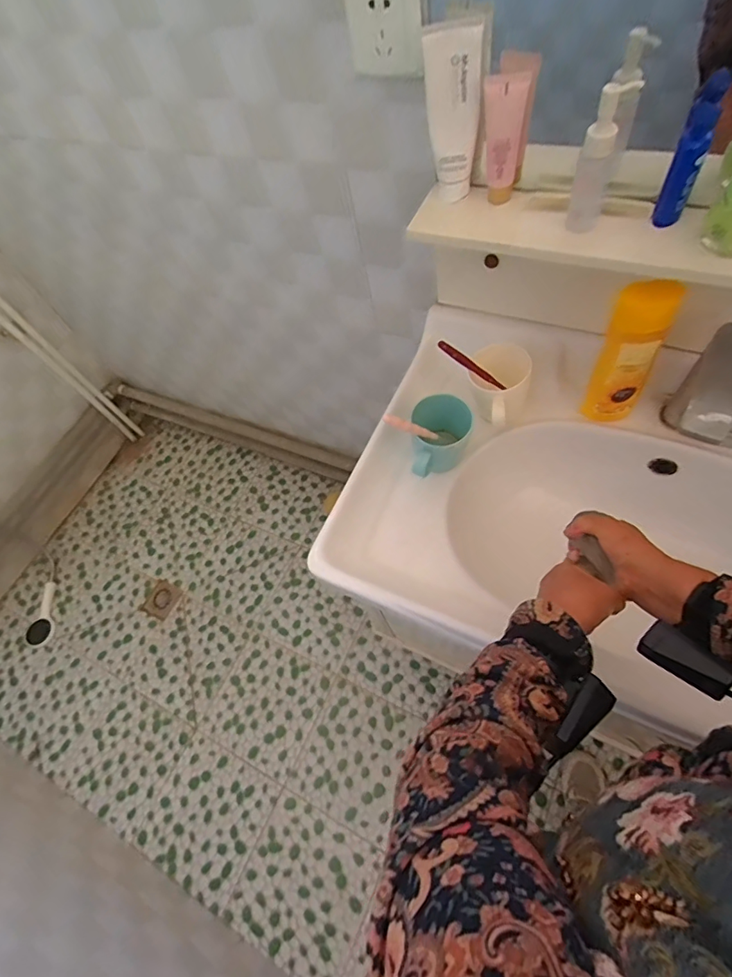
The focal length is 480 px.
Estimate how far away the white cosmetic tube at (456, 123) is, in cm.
51.8
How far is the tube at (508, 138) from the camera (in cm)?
52.0
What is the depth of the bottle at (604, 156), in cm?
47.3
